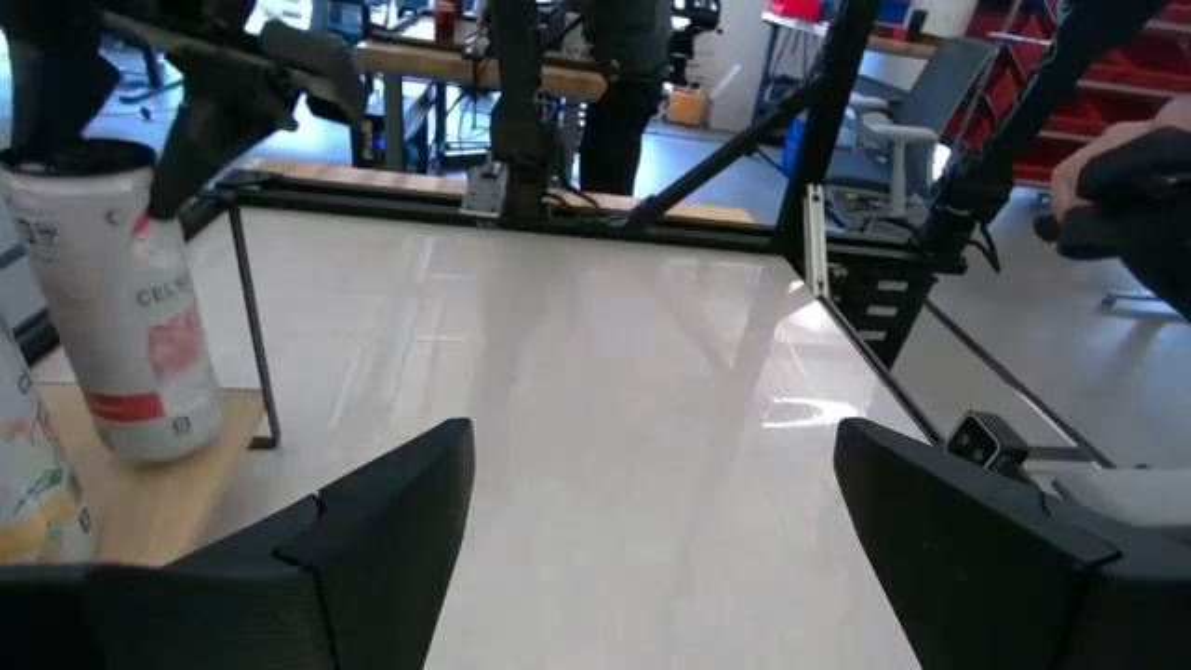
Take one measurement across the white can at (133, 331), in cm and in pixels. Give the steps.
Real span ≈ 15.7 cm
Edges: (68, 147), (177, 456)
Apparent span = √((177 − 68)² + (456 − 147)²) = 328 px
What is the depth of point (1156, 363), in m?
2.630
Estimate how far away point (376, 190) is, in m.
0.822
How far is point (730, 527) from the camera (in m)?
0.425
